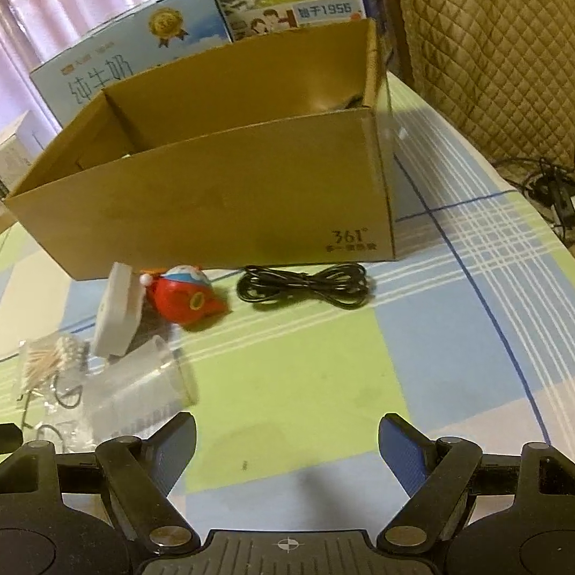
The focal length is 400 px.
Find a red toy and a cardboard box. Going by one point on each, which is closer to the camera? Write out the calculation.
Red toy: pixel (182, 295), depth ≈ 28.5 cm
Cardboard box: pixel (174, 27), depth ≈ 41.6 cm
Comparison: 28.5 < 41.6
Answer: red toy
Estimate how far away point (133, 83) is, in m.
0.39
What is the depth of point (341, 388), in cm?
25.1
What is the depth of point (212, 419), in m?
0.26
